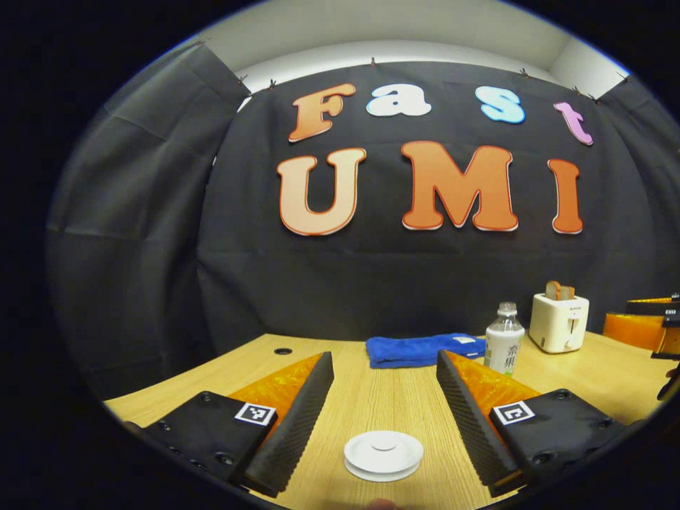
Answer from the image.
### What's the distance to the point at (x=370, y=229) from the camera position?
660 millimetres

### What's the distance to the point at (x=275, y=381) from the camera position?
108 millimetres

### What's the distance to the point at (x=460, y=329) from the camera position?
592 millimetres

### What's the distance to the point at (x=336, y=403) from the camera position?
347 millimetres

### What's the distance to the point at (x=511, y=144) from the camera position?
514 millimetres

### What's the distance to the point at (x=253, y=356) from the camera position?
560 millimetres

